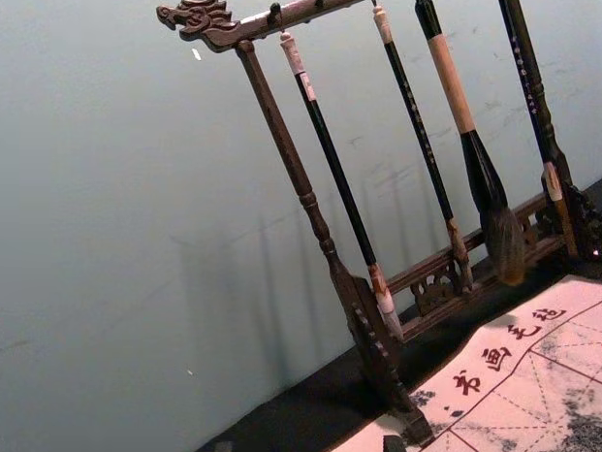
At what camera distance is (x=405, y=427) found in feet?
0.717

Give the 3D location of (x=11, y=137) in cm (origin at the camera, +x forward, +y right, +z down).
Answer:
(26.4, -20.3, -6.2)

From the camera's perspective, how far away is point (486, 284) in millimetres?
263

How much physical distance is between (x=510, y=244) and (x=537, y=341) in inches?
2.42

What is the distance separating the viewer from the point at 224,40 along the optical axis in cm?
19.4

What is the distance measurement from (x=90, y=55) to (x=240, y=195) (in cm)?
15.0

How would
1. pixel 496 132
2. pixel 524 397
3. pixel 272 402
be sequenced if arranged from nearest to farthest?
pixel 524 397 → pixel 272 402 → pixel 496 132

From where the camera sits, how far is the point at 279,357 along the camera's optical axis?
1.092 ft

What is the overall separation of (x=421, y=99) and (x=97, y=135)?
11.15 inches

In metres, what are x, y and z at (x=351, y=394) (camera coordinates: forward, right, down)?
(0.257, 0.034, 0.113)

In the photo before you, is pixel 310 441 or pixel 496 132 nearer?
pixel 310 441

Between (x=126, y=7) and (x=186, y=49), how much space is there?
5.0 centimetres

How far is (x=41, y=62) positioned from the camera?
0.870ft

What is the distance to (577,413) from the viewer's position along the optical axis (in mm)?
191

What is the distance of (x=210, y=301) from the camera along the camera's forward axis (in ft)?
1.047

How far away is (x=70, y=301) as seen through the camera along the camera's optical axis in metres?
0.291

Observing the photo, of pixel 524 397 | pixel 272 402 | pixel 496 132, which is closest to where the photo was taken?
pixel 524 397

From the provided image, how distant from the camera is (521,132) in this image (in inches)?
16.28

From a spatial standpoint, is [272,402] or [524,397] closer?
[524,397]

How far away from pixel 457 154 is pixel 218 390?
0.310m

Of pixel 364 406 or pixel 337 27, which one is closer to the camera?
pixel 364 406

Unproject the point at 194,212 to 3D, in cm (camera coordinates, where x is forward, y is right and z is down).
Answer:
(30.9, -8.6, -1.1)

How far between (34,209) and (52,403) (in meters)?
0.149
